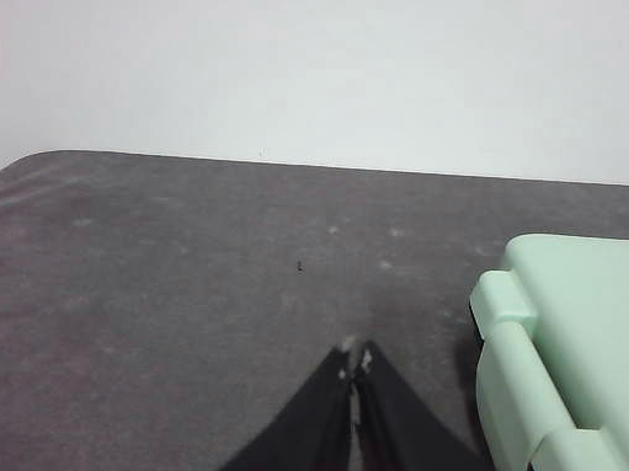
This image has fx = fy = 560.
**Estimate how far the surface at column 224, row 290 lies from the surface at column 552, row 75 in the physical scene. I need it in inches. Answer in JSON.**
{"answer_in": 19.1}

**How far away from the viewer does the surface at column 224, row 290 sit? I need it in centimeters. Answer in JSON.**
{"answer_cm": 44.0}

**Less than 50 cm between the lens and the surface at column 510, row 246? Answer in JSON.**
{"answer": true}

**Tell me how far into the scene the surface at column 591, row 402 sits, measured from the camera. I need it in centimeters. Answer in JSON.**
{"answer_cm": 22.2}

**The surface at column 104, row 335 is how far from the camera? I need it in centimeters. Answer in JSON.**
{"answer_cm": 38.3}

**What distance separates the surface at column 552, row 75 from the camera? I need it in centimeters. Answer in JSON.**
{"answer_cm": 66.4}

